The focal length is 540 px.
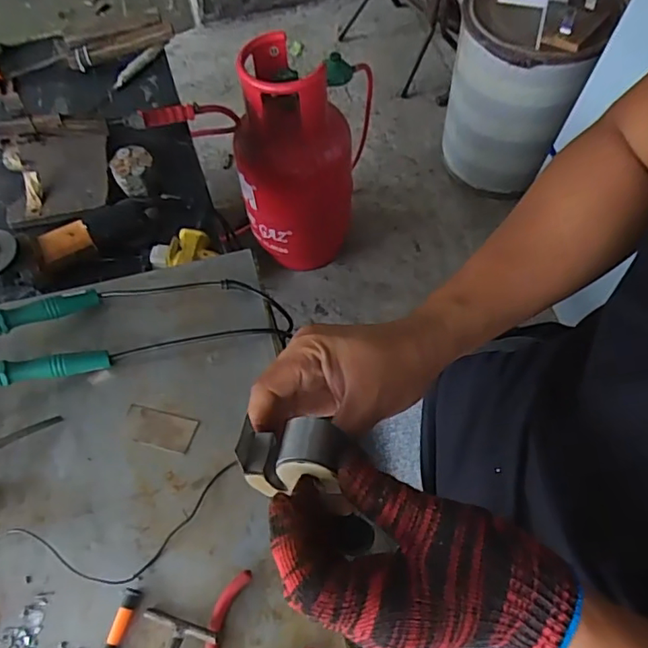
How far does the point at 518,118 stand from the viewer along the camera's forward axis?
5.062 feet

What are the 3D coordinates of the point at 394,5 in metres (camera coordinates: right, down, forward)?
(0.287, -1.264, 2.335)

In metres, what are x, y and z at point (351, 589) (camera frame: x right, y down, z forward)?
(0.013, 0.121, 0.230)

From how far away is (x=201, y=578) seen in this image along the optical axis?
1.625 ft

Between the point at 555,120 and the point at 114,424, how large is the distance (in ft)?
4.722

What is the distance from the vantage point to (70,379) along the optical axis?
62.6cm

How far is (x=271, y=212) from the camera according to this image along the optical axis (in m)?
1.439

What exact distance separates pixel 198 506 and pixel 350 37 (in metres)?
2.253

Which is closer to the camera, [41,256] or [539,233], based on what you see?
[539,233]

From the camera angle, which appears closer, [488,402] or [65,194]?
[488,402]

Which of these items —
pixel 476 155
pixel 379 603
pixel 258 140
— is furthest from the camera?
pixel 476 155

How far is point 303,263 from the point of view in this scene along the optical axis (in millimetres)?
1603

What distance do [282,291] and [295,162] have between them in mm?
408

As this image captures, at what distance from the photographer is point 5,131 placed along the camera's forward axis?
955 mm

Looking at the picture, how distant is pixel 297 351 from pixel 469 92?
4.729 ft

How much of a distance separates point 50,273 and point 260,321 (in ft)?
1.394

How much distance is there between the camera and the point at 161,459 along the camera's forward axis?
0.561 metres

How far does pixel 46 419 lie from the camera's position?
1.958 feet

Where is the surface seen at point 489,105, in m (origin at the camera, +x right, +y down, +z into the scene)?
(0.452, -0.584, 1.538)

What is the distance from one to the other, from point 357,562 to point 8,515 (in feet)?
1.492

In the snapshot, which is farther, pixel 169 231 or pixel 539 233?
pixel 169 231

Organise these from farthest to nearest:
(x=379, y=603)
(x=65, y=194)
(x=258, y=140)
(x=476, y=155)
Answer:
(x=476, y=155), (x=258, y=140), (x=65, y=194), (x=379, y=603)

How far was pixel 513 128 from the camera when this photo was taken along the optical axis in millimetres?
1571
